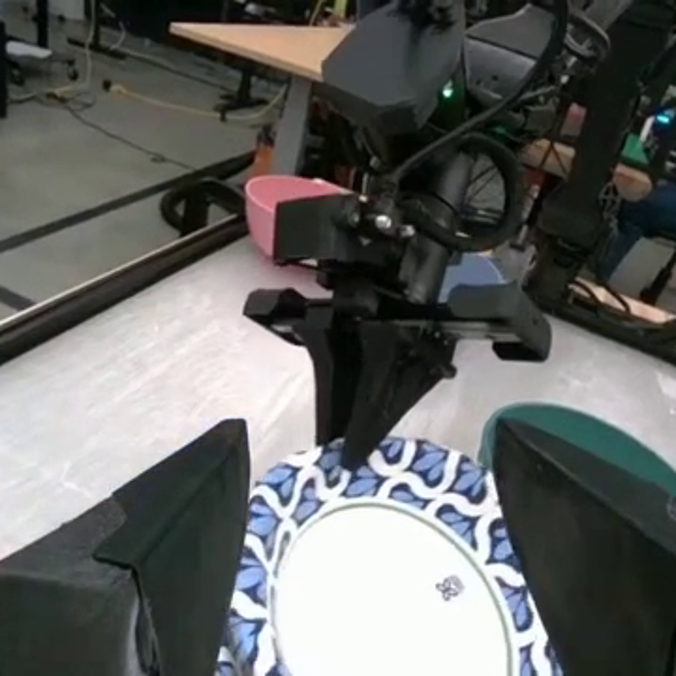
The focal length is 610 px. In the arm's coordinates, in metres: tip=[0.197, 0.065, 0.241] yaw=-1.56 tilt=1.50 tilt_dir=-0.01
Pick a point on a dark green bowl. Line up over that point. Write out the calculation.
Dark green bowl: pixel (569, 421)
Going straight down, the gripper lands: below the picture
Offset right in the picture ≈ 0.226 m
Offset up in the picture ≈ 0.313 m
Picture right, in the arm's axes = (cos(yaw), sin(yaw)) = (cos(-1.56), sin(-1.56)) = (0.011, -1.000)
Picture up, in the arm's axes = (-sin(yaw), cos(yaw)) = (1.000, 0.011)
Move = offset right × picture right + offset up × picture up = 0.226 × (0.011, -1.000) + 0.313 × (1.000, 0.011) = (0.315, -0.223) m
Target = tip + move = (0.197, 0.065) + (0.315, -0.223) = (0.512, -0.158) m
Length of the move = √(0.315² + (-0.223)²) = 0.386 m
Already lined up (within 0.02 m)? 0.386 ≥ 0.02, so no
